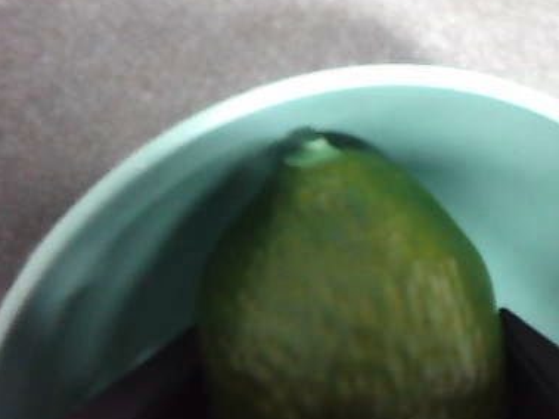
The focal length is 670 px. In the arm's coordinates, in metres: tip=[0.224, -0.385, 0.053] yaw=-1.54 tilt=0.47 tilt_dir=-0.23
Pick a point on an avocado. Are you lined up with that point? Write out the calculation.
Avocado: at (351, 325)
Where the gripper would land: (364, 331)
Offset right in the picture ~ -0.007 m
Offset up in the picture ~ 0.006 m
Picture right, in the arm's axes = (cos(yaw), sin(yaw)) = (cos(-1.54), sin(-1.54)) = (0.031, -1.000)
Picture up, in the arm's axes = (-sin(yaw), cos(yaw)) = (1.000, 0.031)
Move = offset right * picture right + offset up * picture up = -0.007 * (0.031, -1.000) + 0.006 * (1.000, 0.031) = (0.006, 0.007) m
Goal = tip + move = (0.224, -0.385) + (0.006, 0.007) = (0.230, -0.378) m
Distance to move = sqrt(0.006**2 + 0.007**2) = 0.009 m
Lined up (within 0.02 m)? 0.009 < 0.02, so yes
